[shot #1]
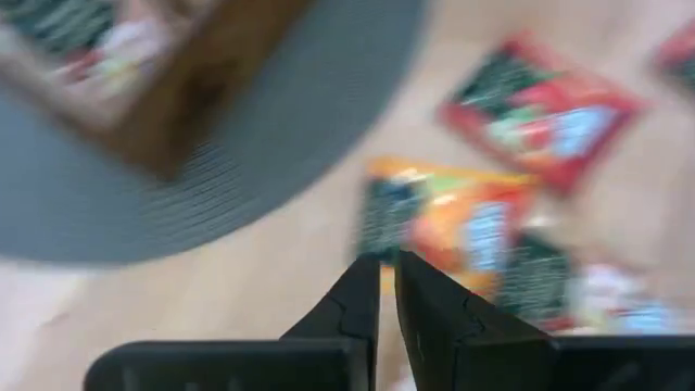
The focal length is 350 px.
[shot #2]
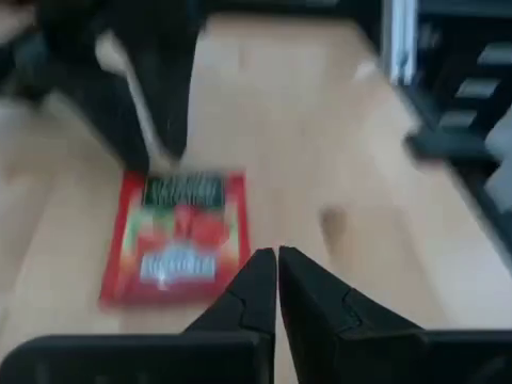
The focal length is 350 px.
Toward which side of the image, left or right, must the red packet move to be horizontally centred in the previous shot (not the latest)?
left
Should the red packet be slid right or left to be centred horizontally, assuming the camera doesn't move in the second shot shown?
right
